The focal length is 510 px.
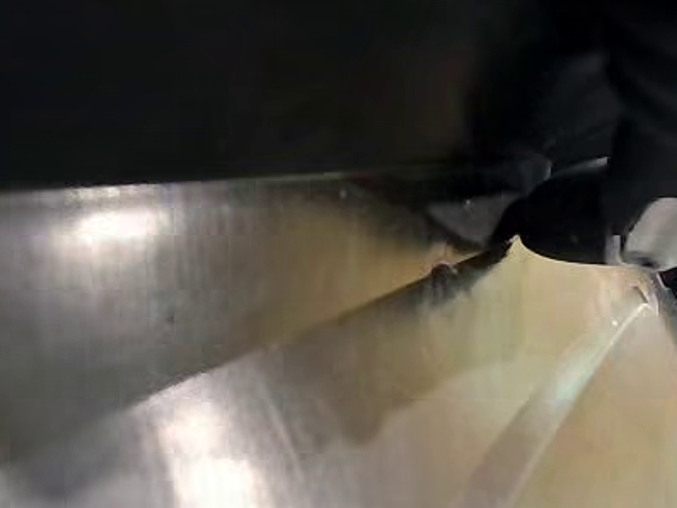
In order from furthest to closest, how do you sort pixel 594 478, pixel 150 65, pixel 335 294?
pixel 594 478 → pixel 335 294 → pixel 150 65

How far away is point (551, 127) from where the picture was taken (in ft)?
0.27

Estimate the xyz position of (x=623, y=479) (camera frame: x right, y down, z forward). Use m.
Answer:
(0.058, 0.046, 0.101)

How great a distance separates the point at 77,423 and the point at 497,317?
2.85 inches

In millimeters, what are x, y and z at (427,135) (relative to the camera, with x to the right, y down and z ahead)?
(13, -17, 74)

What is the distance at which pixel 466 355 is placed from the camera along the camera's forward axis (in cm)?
8.4

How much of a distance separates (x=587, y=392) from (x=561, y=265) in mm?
30

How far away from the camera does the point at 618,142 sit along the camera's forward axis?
61mm

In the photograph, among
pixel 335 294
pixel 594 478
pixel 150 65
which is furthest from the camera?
pixel 594 478

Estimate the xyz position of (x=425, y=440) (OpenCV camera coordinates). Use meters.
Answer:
(0.012, 0.026, 0.070)

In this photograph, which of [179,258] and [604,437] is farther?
[604,437]

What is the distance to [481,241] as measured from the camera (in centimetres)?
9.4

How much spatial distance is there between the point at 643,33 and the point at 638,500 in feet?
0.32

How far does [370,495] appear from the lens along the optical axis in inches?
2.40

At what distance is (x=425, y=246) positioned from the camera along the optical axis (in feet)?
0.27

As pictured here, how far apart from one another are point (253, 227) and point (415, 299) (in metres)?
0.03

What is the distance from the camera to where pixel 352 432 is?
0.206 ft

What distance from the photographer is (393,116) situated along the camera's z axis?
0.07 meters

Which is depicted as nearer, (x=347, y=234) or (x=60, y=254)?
(x=60, y=254)

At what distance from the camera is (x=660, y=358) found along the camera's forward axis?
140 mm

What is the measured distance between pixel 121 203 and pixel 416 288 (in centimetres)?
4.5

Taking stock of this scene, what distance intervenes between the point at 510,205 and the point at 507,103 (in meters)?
0.03

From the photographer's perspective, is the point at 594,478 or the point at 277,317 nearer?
the point at 277,317
